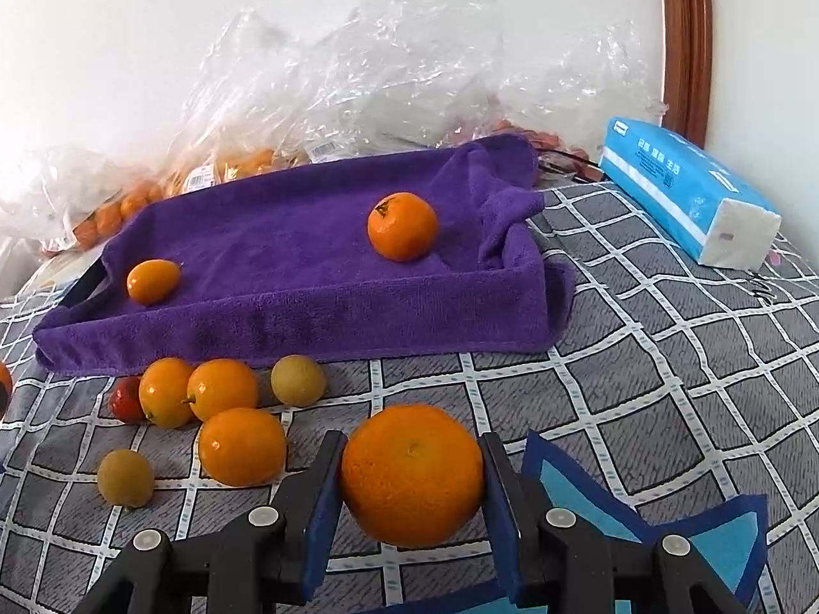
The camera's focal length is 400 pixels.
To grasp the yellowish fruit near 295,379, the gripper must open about 24 mm.
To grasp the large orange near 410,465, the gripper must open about 37 mm.
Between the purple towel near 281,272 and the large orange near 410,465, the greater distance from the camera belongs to the purple towel.
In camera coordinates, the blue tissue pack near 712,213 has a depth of 186 mm.
